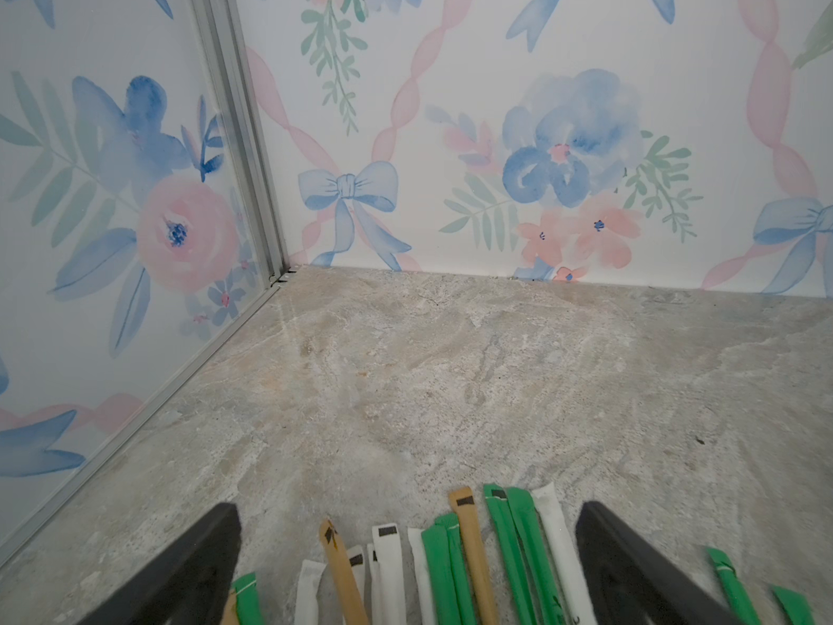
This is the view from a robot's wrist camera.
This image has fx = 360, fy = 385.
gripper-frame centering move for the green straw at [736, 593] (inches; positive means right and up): +6.3, -4.2
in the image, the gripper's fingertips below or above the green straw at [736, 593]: above
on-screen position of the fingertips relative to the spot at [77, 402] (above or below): below
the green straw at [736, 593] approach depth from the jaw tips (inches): 1.4
